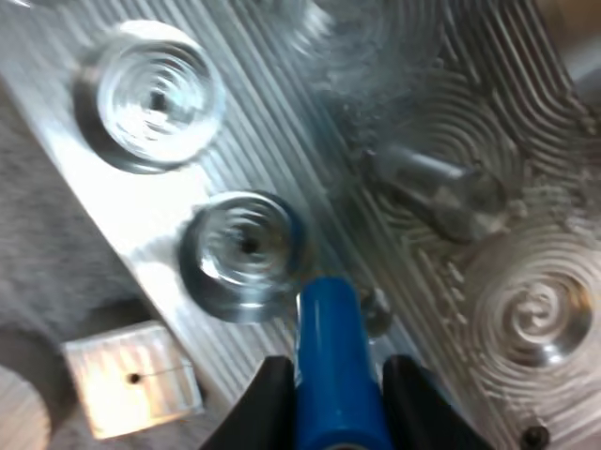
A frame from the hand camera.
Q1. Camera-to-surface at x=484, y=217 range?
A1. 12.5 cm

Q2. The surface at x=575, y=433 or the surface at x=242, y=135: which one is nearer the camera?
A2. The surface at x=242, y=135

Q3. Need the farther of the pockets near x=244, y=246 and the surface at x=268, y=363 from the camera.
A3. The pockets near x=244, y=246

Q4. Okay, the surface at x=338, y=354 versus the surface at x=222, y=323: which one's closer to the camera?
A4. The surface at x=338, y=354

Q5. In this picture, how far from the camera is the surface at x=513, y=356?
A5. 18.0 cm

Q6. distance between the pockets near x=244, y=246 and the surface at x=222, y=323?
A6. 2.4 cm

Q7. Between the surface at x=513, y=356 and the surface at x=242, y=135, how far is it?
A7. 10.8 cm

